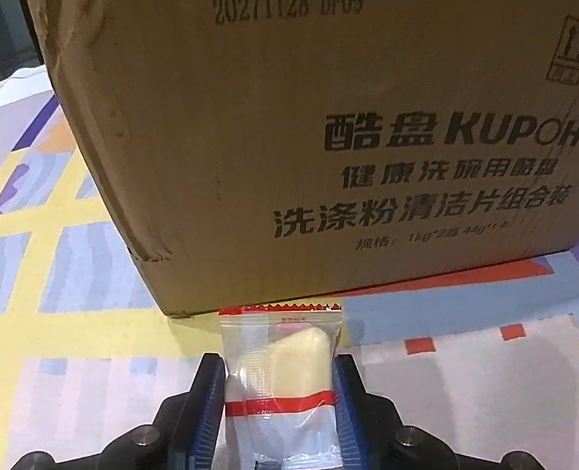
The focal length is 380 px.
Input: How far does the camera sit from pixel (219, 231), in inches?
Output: 4.9 inches
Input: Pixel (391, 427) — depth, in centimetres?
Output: 7.5 centimetres
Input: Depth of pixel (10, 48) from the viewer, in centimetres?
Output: 112.4 centimetres
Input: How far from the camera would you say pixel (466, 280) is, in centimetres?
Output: 17.5 centimetres
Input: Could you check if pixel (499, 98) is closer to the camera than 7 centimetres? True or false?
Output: false
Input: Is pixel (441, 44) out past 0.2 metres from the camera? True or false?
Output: false
